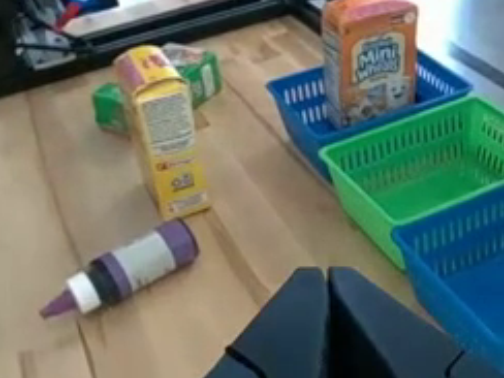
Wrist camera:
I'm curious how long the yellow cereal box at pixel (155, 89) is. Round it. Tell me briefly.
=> Probably 5 in.
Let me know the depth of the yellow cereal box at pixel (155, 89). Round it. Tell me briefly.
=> 19 in.
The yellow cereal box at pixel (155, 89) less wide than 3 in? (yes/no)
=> Yes.
